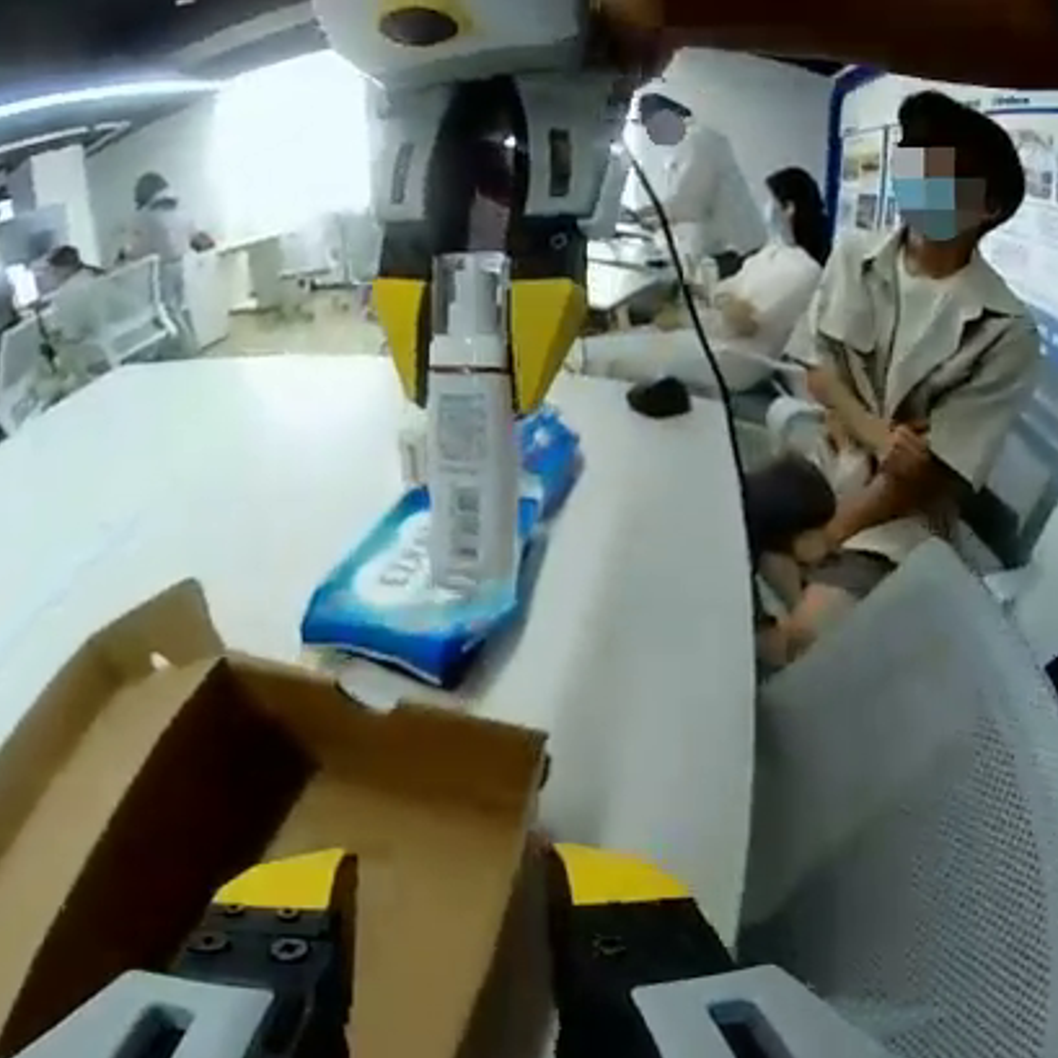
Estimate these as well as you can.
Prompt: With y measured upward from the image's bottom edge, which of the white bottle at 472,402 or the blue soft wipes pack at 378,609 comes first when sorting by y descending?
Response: the white bottle

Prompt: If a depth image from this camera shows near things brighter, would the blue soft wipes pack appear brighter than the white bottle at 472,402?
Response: no

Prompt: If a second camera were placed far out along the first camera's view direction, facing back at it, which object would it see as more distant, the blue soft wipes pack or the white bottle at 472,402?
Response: the white bottle

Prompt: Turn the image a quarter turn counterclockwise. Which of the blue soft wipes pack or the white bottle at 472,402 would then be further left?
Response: the white bottle

